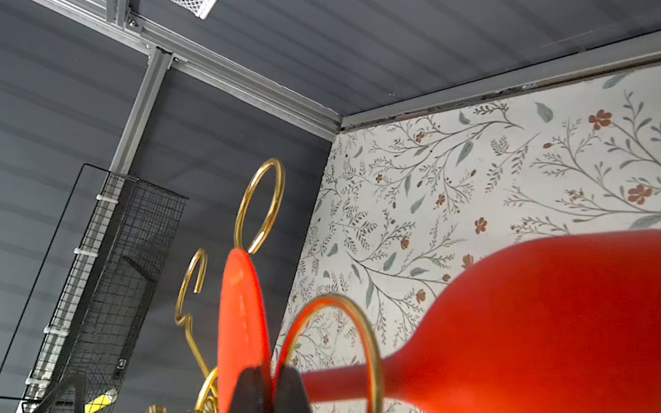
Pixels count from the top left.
From the lens, the surface at <78, 310> is about 66.0 centimetres away.
The surface at <311, 90> lies at a distance from the surface at <412, 267> of about 39.2 centimetres.
In camera coordinates, the surface at <439, 167> has a depth of 56.4 centimetres.
The distance between the lens and the surface at <301, 222> is 88.2 centimetres.
